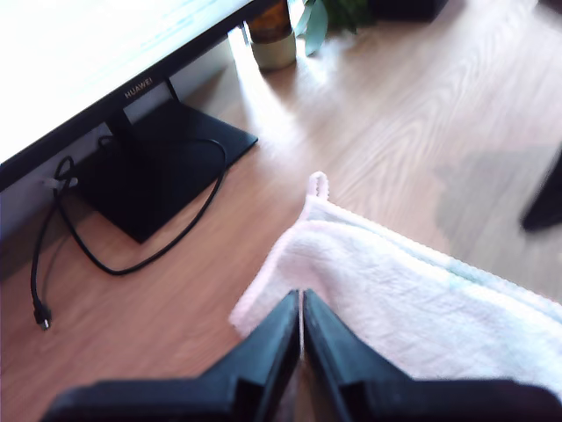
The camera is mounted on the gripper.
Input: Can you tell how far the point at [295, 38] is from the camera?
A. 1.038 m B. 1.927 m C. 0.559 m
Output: C.
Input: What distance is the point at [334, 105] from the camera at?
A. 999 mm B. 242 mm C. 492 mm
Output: C.
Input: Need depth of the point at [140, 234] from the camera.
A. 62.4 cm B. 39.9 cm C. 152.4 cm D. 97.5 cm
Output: B.
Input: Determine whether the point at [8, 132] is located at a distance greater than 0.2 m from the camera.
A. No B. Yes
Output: B.
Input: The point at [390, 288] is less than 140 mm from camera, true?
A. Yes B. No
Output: B.
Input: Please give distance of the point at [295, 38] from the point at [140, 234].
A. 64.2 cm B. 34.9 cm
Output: B.
